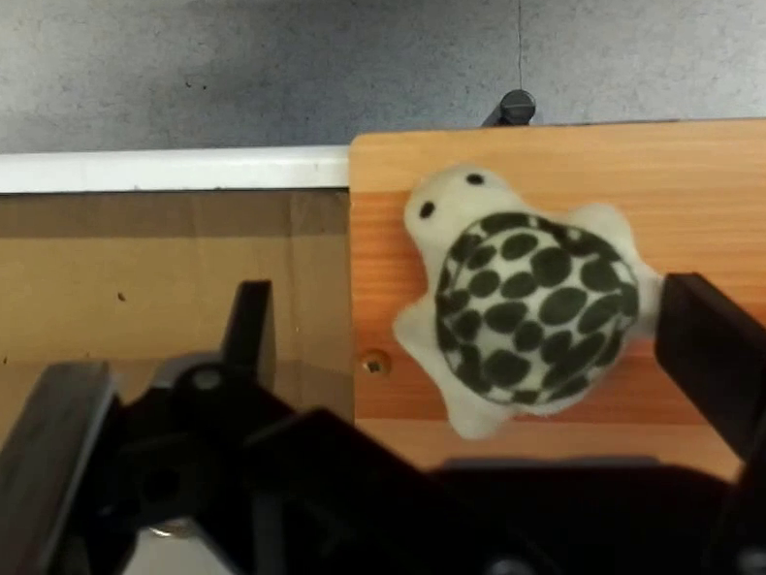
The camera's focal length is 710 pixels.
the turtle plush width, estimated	6.4 centimeters
